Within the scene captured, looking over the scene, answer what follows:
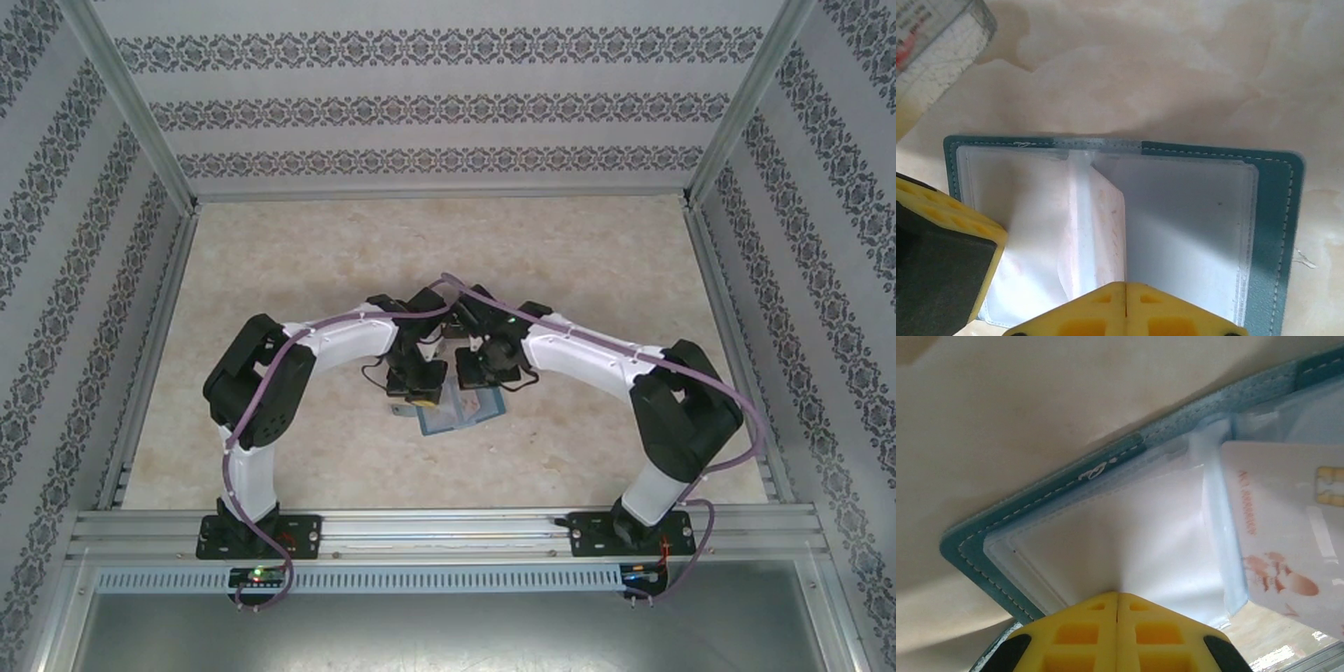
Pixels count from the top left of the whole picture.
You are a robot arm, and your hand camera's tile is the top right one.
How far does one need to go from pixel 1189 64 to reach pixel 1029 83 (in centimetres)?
7.0

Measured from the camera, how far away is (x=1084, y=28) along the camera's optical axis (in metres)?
0.132

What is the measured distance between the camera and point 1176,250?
0.467 feet

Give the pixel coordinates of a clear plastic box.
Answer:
(917, 49)

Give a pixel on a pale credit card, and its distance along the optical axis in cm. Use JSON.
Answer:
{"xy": [1100, 224], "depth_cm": 14.4}

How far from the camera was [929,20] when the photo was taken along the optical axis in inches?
2.69

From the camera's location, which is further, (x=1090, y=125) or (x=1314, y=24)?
(x=1090, y=125)

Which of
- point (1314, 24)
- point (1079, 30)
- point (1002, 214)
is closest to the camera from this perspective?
point (1314, 24)

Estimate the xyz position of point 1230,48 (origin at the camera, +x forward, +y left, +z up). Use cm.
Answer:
(12.0, -4.2, 4.6)

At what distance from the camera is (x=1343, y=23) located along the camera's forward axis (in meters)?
0.109

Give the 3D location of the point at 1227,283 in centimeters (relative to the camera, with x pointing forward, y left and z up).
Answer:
(14.0, -4.9, -5.2)

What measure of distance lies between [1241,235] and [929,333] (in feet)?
0.405

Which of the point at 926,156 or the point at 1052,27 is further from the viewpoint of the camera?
the point at 926,156

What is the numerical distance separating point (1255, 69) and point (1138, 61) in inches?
1.79

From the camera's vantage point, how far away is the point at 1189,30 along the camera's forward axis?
122 millimetres

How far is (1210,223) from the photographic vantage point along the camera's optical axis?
13.6 cm

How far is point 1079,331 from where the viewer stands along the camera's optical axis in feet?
0.231

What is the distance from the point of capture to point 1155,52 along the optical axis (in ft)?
0.417

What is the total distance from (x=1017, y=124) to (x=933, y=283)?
0.077m

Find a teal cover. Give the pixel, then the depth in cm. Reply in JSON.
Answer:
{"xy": [1272, 224], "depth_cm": 12.9}
